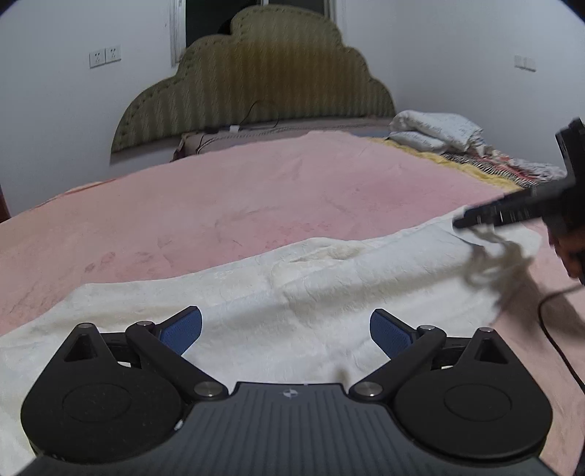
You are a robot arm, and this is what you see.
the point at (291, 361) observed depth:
0.174 m.
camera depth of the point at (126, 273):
0.267 m.
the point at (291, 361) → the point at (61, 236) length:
0.422 m.
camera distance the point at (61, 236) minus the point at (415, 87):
-1.373 m.
